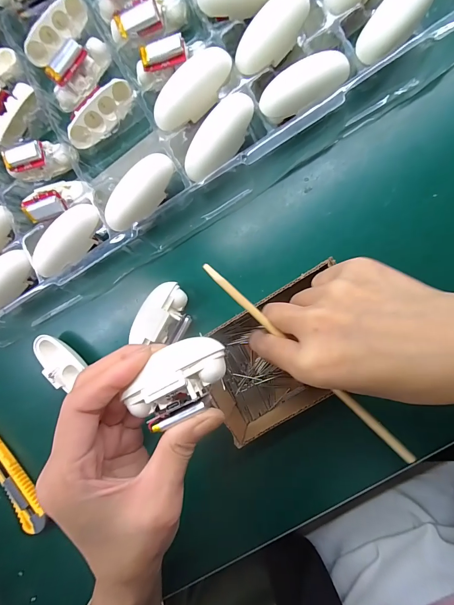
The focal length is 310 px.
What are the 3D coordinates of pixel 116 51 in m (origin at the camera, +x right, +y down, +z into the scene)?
(-0.086, -0.197, 0.252)

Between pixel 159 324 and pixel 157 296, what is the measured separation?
0.02m

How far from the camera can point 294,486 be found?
263mm

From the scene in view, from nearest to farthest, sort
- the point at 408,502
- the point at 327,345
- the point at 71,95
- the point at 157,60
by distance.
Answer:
the point at 327,345, the point at 157,60, the point at 71,95, the point at 408,502

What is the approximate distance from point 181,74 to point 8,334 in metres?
0.26

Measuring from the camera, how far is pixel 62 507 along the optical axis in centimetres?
15.3

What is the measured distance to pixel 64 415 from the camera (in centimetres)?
16.0

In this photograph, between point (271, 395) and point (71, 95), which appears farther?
point (71, 95)

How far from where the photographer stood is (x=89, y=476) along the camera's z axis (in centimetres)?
15.9

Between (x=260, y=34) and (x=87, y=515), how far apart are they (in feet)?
1.02

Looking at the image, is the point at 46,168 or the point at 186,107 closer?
the point at 186,107

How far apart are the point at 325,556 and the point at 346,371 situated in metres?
0.28

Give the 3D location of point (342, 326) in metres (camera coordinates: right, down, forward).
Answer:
(0.059, 0.013, 0.154)

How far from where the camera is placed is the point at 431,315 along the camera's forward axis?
0.484 ft

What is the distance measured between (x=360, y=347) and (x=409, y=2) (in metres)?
0.23

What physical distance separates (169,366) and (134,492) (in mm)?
66

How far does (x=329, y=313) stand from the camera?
6.21 inches

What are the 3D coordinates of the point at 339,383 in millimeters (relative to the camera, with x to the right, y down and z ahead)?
(57, 42, 155)

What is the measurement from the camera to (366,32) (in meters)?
0.20

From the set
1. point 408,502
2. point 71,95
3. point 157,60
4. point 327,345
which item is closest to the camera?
point 327,345

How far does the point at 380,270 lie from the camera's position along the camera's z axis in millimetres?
166

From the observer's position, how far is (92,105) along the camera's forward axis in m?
0.25
